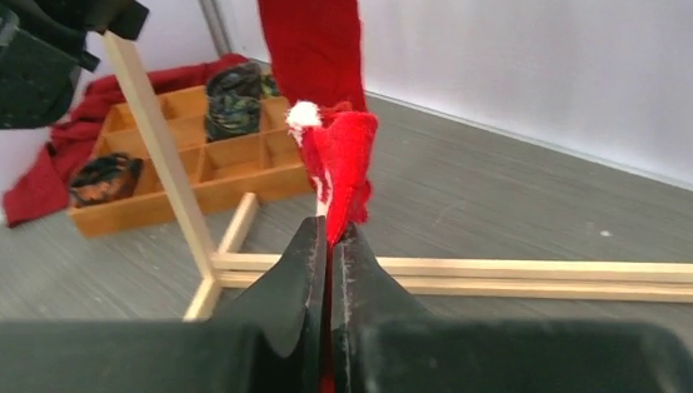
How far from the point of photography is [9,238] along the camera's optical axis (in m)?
0.75

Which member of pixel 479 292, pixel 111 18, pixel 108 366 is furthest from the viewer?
pixel 479 292

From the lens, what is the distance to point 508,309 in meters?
0.54

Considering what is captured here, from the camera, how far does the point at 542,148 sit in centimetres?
70.1

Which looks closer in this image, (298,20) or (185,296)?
(298,20)

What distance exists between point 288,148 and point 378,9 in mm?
240

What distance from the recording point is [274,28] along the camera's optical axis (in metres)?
0.28

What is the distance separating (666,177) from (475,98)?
10.05 inches

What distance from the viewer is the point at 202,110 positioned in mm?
858

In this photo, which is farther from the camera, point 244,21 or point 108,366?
point 244,21

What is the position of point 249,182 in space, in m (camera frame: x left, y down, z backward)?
(0.125, -0.019, -0.694)

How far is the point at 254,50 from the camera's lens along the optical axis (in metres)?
1.02

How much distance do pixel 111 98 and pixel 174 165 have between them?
454mm

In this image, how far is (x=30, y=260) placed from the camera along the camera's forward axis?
706 millimetres

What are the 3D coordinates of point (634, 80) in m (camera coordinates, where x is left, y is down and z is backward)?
(-0.320, -0.129, -0.595)

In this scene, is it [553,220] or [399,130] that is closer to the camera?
[553,220]

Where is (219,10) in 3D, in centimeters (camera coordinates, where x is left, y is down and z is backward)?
(24.3, -35.6, -101.1)

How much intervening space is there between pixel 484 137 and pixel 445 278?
0.27 m

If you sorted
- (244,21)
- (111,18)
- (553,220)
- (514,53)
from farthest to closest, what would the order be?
(244,21)
(514,53)
(553,220)
(111,18)

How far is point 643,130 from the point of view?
24.59 inches

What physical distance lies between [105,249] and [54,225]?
0.12m

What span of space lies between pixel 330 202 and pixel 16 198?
2.683 ft

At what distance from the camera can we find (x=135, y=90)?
44.0 centimetres
